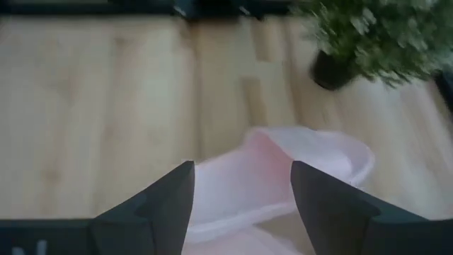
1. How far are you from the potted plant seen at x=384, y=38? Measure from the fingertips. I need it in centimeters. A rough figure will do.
19
